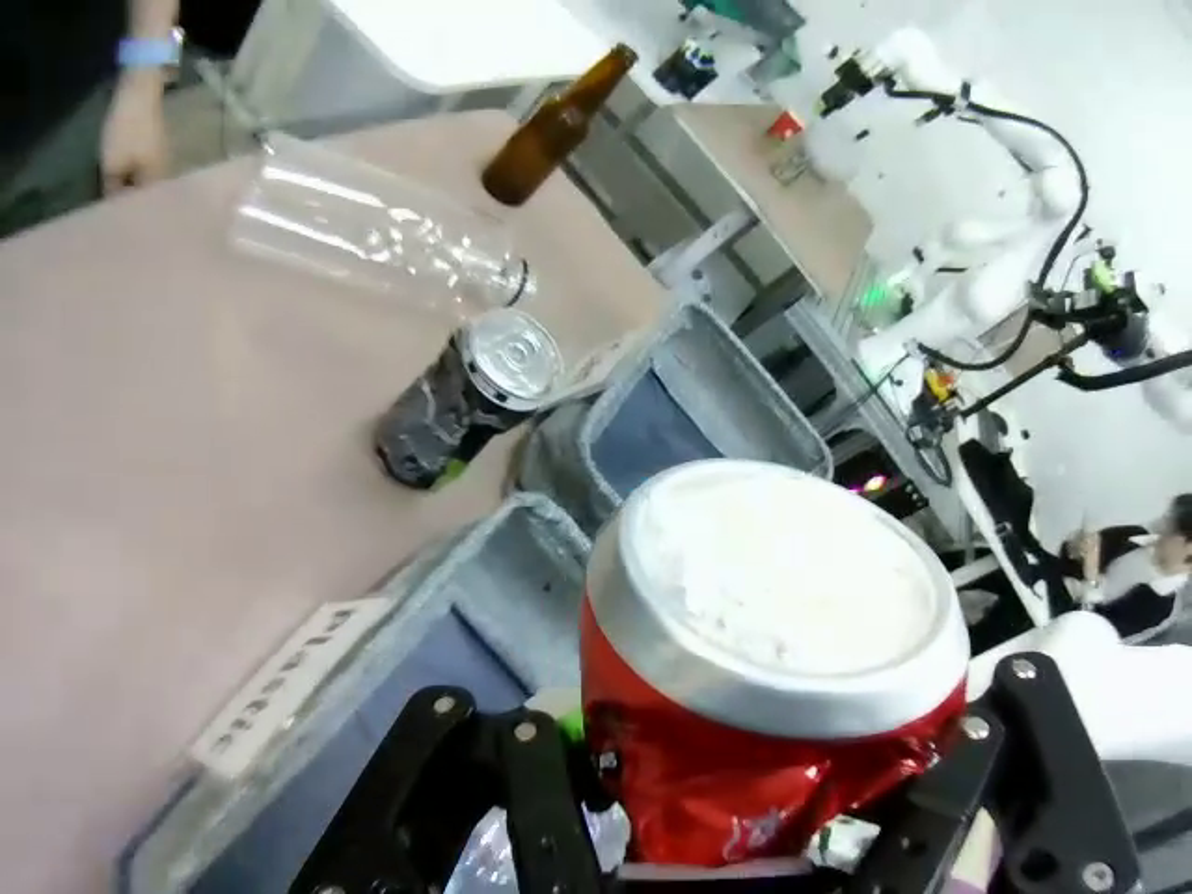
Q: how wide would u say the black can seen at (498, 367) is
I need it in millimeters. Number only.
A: 52
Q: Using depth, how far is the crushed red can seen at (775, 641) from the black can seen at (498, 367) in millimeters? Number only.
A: 262
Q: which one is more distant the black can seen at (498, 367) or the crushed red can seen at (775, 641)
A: black can
